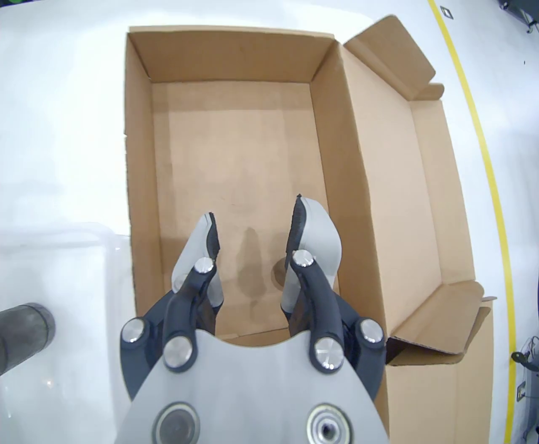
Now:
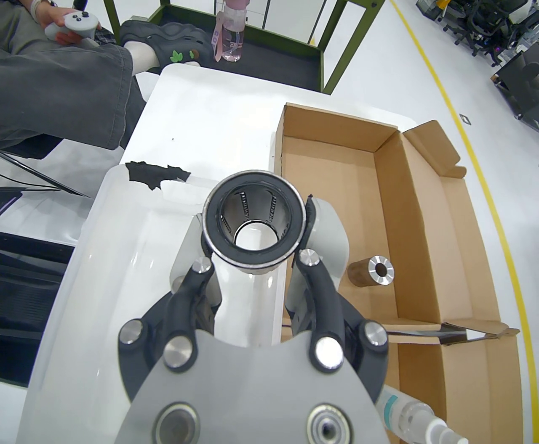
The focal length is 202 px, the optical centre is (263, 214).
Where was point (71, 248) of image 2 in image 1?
out of view
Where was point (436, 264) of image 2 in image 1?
[387, 253]
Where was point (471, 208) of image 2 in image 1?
[449, 141]
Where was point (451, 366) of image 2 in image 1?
[400, 377]
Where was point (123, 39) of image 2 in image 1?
out of view
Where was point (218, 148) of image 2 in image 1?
[62, 129]
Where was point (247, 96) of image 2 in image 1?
[99, 27]
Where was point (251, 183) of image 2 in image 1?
moved
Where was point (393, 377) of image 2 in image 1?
hidden
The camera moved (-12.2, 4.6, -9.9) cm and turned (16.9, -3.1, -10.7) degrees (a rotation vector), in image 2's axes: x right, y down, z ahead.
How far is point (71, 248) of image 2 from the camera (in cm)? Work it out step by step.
Match in image 1: out of view, so can't triangulate
Depth by eye ≈ 45.8 cm
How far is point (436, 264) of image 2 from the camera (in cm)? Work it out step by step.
Match in image 1: (387, 253)
Lens distortion: too large to triangulate
Depth by eye ≈ 26.5 cm
